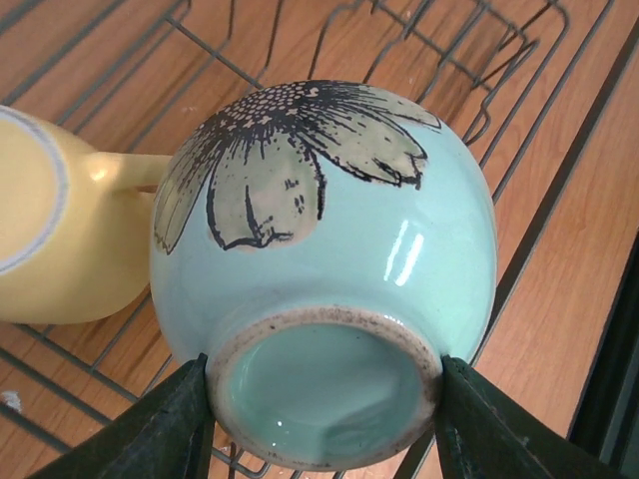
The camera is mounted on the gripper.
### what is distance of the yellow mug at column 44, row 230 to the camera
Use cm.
11.8cm

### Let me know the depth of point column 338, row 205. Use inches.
3.3in

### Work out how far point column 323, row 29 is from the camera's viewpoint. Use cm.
29.3cm

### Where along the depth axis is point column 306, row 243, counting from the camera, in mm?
82mm

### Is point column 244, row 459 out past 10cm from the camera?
Yes

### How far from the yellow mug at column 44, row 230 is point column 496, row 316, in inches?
10.7in

